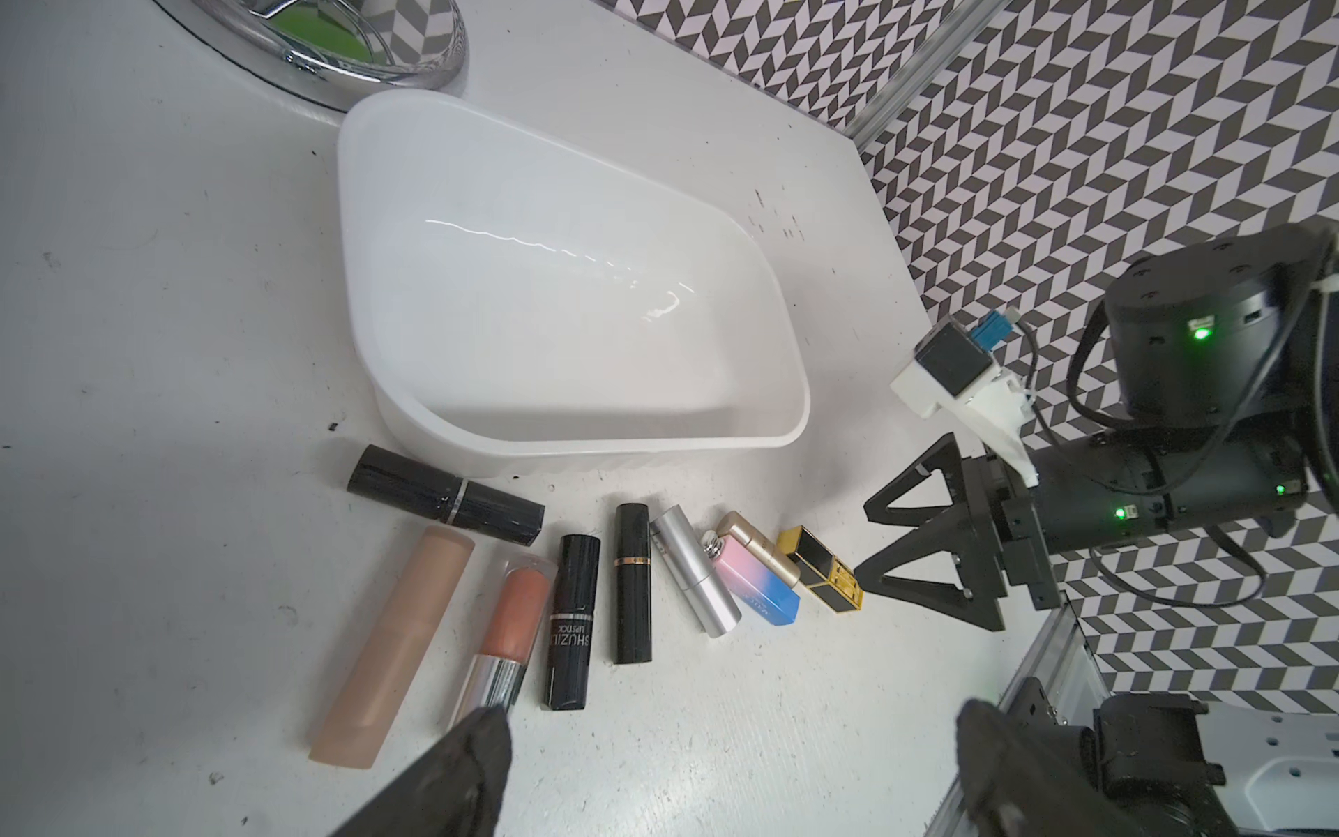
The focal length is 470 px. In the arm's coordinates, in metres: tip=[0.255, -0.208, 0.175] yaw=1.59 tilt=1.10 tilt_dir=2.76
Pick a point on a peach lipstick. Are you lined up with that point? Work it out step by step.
Peach lipstick: pixel (511, 623)
Going straight down, the gripper lands at: (488, 715)
Offset right in the image ~ -0.001 m
Offset up in the image ~ 0.034 m
Image right, in the arm's axes = (cos(yaw), sin(yaw)) = (cos(1.59), sin(1.59)) = (-0.019, 1.000)
Image up, in the arm's axes = (-sin(yaw), cos(yaw)) = (-1.000, -0.019)
Move = offset right * image right + offset up * image up = -0.001 * (-0.019, 1.000) + 0.034 * (-1.000, -0.019) = (-0.034, -0.002) m
New position = tip + move = (0.255, -0.208) + (-0.034, -0.002) = (0.221, -0.210) m
Distance to move = sqrt((-0.034)**2 + (-0.002)**2) = 0.034 m
Lined up (within 0.02 m)? 0.034 >= 0.02, so no
